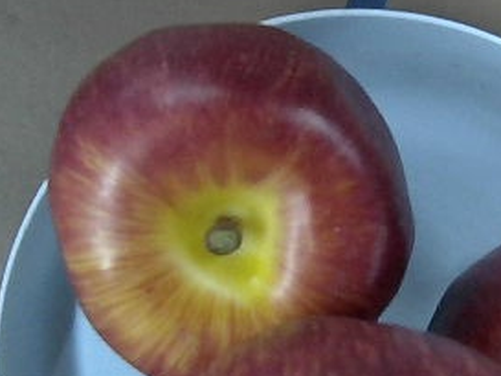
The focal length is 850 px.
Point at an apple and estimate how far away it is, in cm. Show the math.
Pixel: (228, 182)
Endpoints: (63, 252), (386, 126)
Apparent size = √((386 − 63)² + (252 − 126)²) = 347 px
Actual size ≈ 6.8 cm
Distance = focal length × actual size ÷ apparent size = 850 × 6.8 ÷ 347 = 16.7 cm
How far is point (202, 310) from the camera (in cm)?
15.9
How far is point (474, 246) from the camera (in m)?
0.23
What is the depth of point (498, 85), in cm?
21.6
